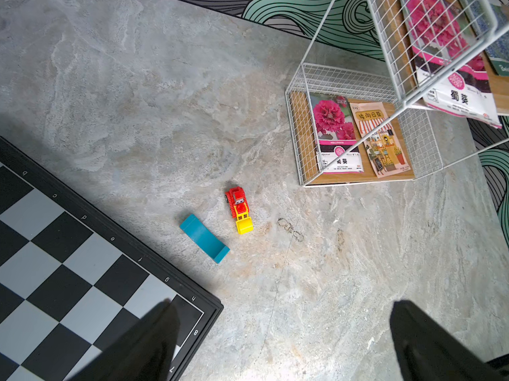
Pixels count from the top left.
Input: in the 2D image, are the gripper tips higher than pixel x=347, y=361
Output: Yes.
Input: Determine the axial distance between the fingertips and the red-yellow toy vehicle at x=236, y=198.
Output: Roughly 24.3 cm.
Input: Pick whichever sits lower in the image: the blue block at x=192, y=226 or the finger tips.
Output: The finger tips.
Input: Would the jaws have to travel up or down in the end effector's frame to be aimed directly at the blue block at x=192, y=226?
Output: Down.
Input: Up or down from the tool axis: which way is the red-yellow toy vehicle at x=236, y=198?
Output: Down.
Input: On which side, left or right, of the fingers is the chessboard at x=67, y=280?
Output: Left.
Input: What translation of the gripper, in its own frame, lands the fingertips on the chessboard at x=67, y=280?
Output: Left 24.2 cm, down 11.3 cm, forward 11.6 cm.
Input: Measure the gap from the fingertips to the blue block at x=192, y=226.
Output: Roughly 27.1 cm.
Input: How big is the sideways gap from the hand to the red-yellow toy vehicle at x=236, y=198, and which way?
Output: Left 7.5 cm.
